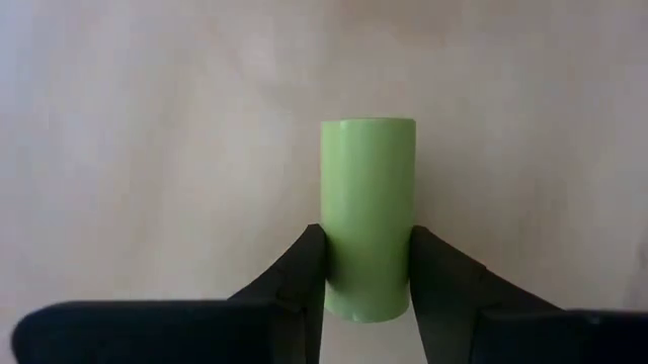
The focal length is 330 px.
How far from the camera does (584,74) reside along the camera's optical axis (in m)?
0.125

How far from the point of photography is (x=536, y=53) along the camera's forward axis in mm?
126

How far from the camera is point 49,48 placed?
0.134m

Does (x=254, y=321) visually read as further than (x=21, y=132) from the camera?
No

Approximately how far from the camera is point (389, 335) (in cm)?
13.0

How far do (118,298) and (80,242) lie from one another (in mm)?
29

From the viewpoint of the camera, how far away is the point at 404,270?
10.0 centimetres

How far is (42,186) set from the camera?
0.135 metres

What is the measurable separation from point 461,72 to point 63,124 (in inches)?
6.42

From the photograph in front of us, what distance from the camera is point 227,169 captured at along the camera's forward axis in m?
0.132

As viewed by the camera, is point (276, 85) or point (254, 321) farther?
point (276, 85)

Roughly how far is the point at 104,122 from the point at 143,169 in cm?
2.5

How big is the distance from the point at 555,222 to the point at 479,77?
64 millimetres

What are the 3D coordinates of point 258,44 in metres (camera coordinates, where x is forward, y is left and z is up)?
(0.131, 0.027, 0.056)

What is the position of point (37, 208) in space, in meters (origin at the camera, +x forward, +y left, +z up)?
(0.136, 0.121, -0.010)

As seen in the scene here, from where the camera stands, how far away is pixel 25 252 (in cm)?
13.6

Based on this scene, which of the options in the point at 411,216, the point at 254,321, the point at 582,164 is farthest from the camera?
the point at 582,164

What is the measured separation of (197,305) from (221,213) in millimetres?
100

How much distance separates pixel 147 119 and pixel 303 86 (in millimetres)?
65

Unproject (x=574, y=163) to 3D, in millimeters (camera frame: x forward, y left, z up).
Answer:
(126, -96, 9)

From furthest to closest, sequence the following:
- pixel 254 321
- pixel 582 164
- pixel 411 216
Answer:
pixel 582 164
pixel 411 216
pixel 254 321

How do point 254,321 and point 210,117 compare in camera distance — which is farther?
point 210,117

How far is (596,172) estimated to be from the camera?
0.126 m
